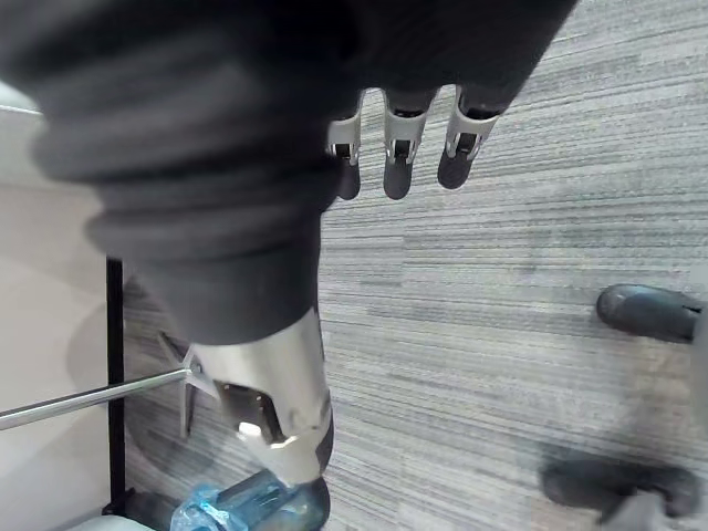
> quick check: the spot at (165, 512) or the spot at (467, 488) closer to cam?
spot at (467, 488)
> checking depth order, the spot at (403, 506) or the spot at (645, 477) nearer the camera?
spot at (645, 477)
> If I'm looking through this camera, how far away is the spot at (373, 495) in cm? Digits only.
69.2
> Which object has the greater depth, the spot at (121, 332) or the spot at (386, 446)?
spot at (121, 332)
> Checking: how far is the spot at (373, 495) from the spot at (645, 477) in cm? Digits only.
46.1
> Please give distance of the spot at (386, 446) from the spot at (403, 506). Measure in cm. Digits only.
11.2
